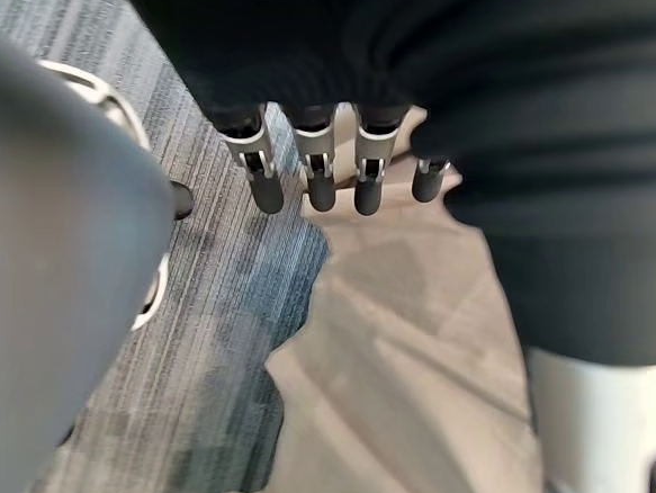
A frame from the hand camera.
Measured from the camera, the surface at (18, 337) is 12 centimeters away.
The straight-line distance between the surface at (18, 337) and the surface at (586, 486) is 17 centimeters.
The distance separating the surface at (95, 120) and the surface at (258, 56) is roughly 12 centimeters.
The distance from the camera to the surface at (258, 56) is 7 centimeters.
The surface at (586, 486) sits 7 centimeters from the camera.
